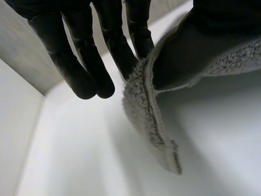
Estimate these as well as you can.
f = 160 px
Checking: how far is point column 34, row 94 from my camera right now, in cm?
approximately 56 cm
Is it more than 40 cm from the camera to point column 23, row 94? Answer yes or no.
yes
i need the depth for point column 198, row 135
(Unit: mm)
approximately 212 mm
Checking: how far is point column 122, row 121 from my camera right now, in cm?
approximately 30 cm
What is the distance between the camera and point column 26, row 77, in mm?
approximately 560 mm
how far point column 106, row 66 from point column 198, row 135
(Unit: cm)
approximately 37 cm
